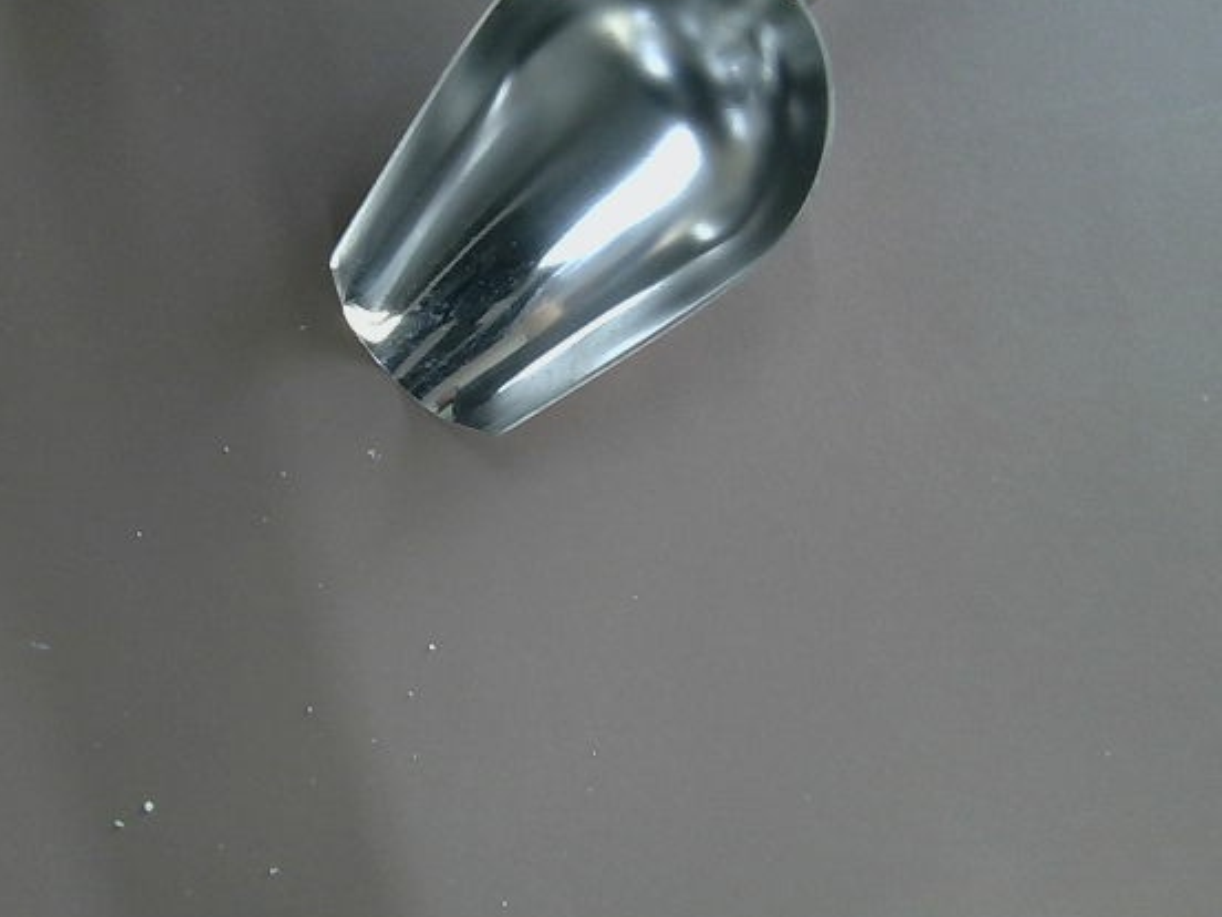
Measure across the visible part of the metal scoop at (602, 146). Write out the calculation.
Physical size ≈ 9.6 cm
Opposite edges: (457, 53), (765, 251)
Size in pixels = √((765 - 457)² + (251 - 53)²) = 366 px
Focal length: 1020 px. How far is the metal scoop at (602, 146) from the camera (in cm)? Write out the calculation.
Distance = focal length × physical size / size in pixels = 1020 × 9.6 / 366 = 26.8 cm
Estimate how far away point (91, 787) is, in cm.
31.9
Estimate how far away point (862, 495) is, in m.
0.314
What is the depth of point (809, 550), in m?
0.315
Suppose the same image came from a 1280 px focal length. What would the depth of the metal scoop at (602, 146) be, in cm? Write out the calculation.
Distance = focal length × physical size / size in pixels = 1280 × 9.6 / 366 = 33.6 cm
